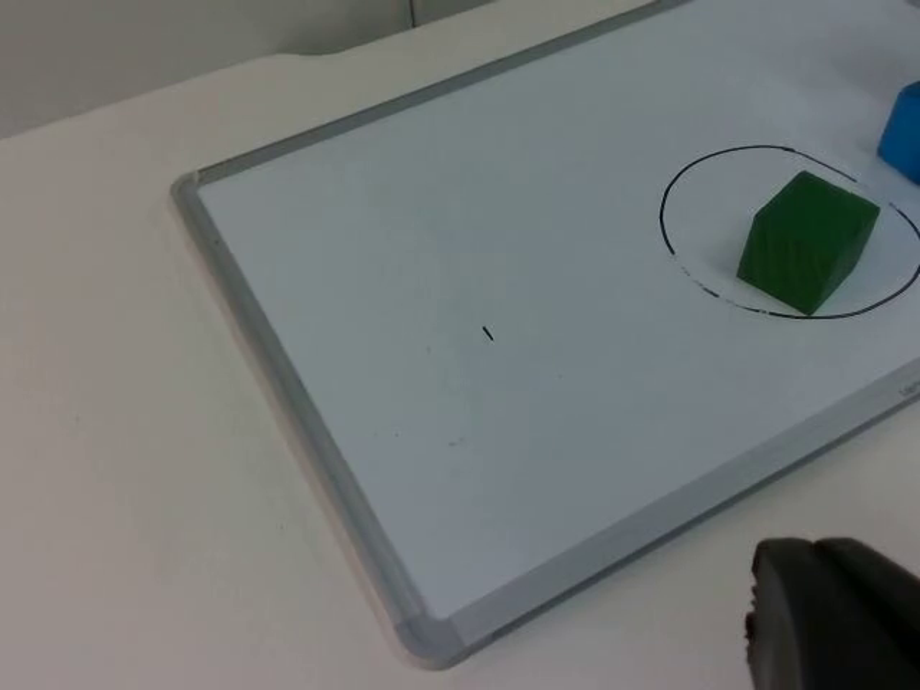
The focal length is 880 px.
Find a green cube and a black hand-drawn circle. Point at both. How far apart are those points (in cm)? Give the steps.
Green cube: at (810, 236), depth ≈ 47.0 cm
Black hand-drawn circle: at (755, 147), depth ≈ 59.6 cm
Offset across the image ≈ 7.9 cm
Depth offset = 59.6 - 47.0 = 12.6 cm
Distance = √(offset across the image² + depth offset²) = √(7.9² + 12.6²) = 14.9 cm
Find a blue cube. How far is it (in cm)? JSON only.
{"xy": [899, 150], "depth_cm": 57.0}
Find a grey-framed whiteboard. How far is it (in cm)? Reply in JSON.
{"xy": [522, 360], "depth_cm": 49.0}
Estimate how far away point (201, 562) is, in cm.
42.5
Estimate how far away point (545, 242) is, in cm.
55.0
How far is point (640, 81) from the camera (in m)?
0.654
